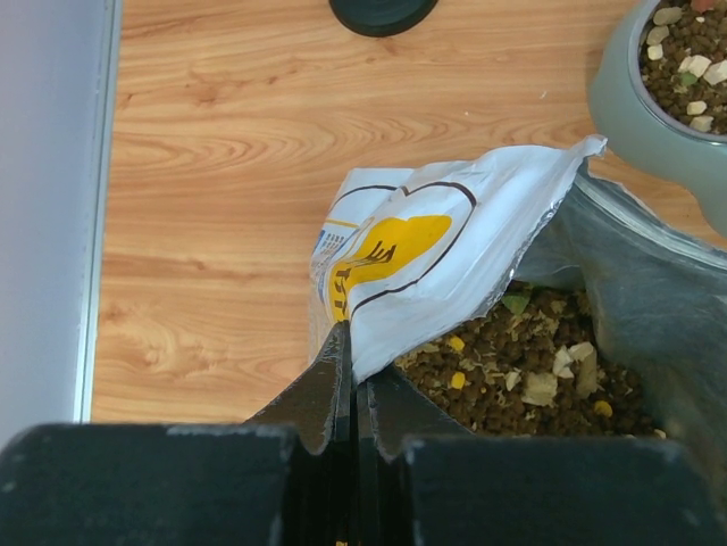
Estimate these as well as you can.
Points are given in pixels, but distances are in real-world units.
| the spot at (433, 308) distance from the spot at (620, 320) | 13 cm |
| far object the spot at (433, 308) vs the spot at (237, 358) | The spot at (237, 358) |
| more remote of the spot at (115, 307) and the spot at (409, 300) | The spot at (115, 307) |
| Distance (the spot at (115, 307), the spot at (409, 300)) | 45 cm |
